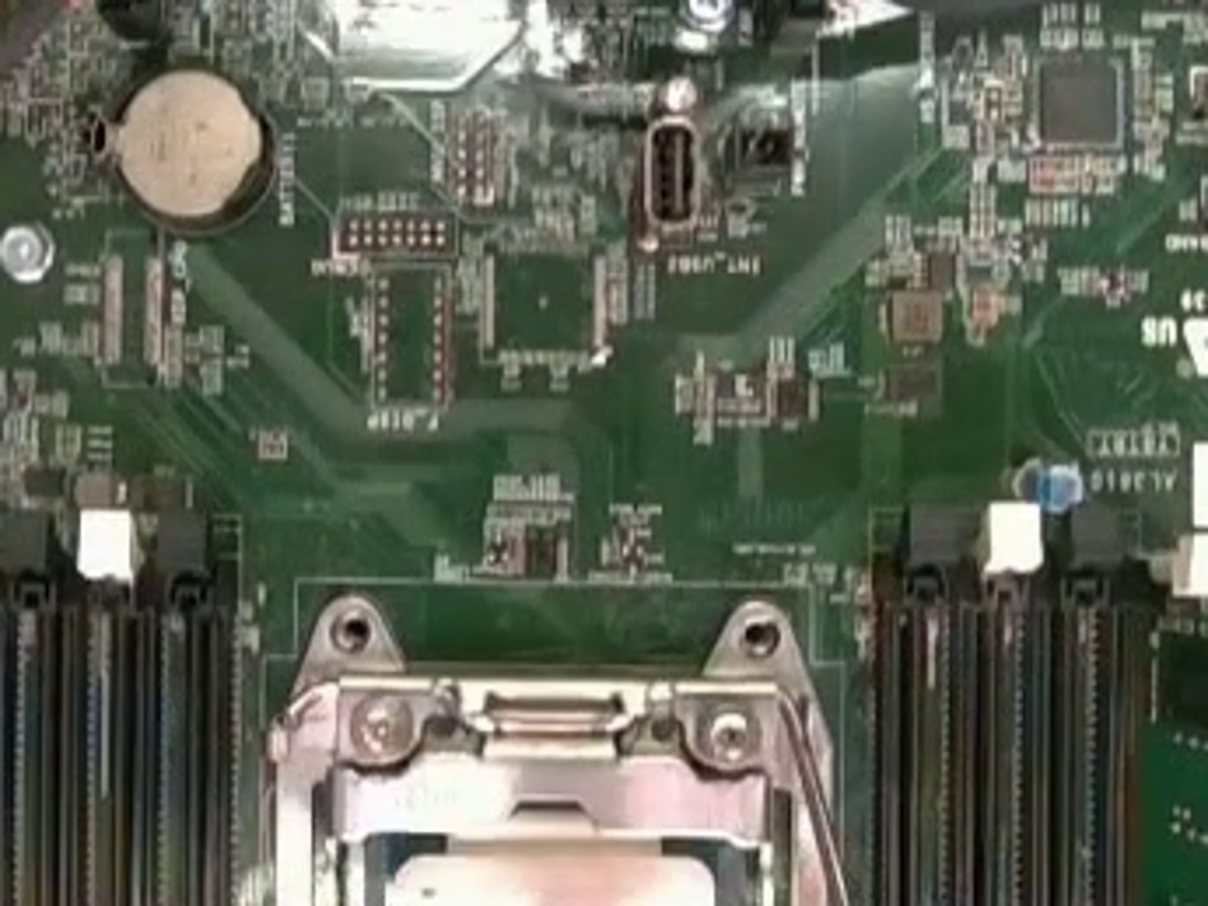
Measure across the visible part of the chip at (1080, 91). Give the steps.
Physical span ≈ 1.2 cm
Edge pixels: (1080, 57), (1080, 145)
Span in the image = 145 - 57 = 88 px
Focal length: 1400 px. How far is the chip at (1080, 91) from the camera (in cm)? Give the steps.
Distance = focal length · physical span / span in the image = 1400 · 1.2 / 88 = 19.1 cm
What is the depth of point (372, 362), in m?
0.193
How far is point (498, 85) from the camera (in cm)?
19.3
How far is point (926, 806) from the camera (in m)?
0.188
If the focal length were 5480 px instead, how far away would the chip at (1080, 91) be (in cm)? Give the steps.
Distance = focal length · physical span / span in the image = 5480 · 1.2 / 88 = 74.7 cm
